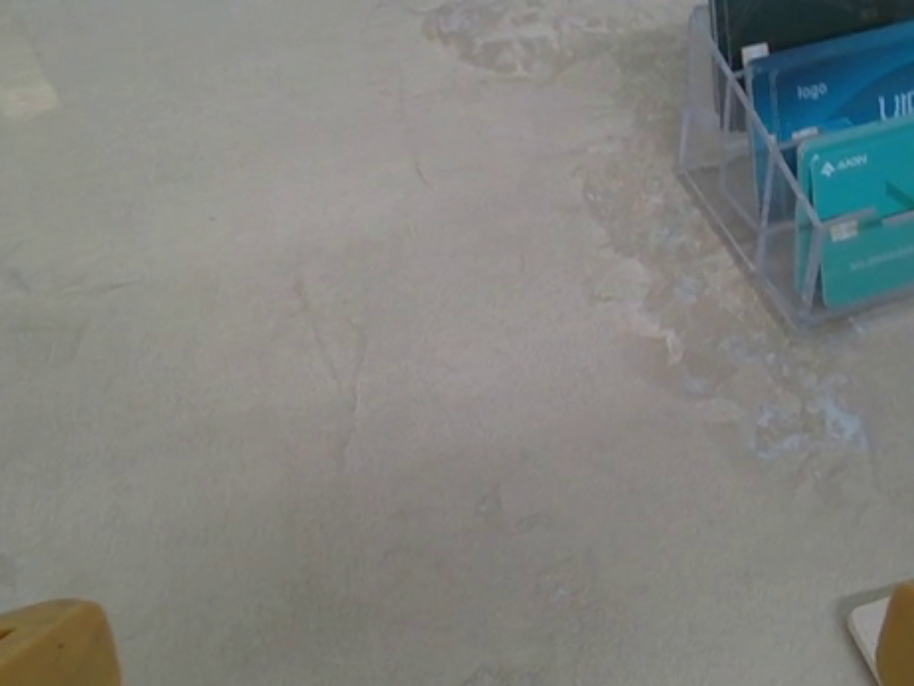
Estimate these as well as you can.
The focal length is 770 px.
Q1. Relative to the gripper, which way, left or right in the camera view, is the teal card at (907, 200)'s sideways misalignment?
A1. Right.

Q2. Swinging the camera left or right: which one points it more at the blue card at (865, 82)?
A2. Right.

